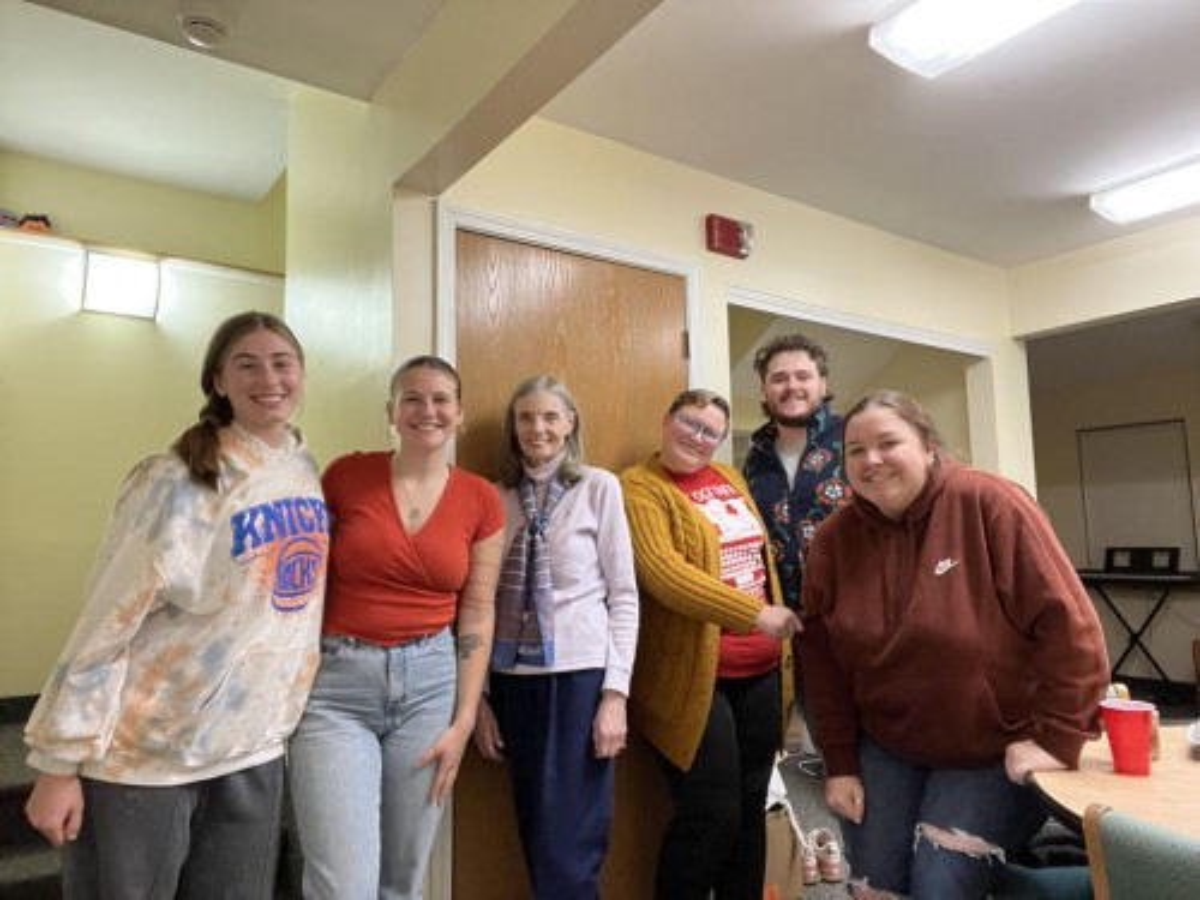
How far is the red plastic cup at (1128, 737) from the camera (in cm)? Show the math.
Edge pixels: (1128, 700), (1128, 775)
Physical span ≈ 12.4 cm
Span in pixels = 775 - 700 = 75 px
Focal length ≈ 770 px
Distance = focal length × physical span / span in pixels = 770 × 12.4 / 75 = 127.3 cm
